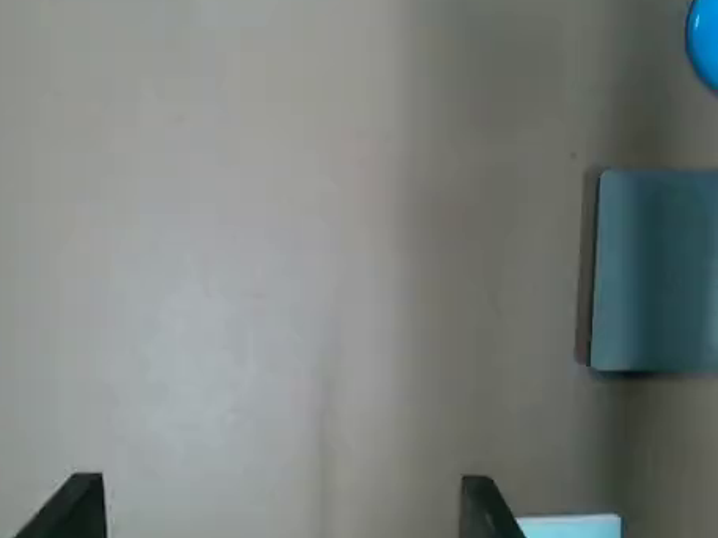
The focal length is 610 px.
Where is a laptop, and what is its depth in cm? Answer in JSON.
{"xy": [704, 287], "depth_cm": 63.8}
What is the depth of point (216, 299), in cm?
64.6
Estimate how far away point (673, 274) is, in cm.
63.6
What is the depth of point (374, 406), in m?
0.659
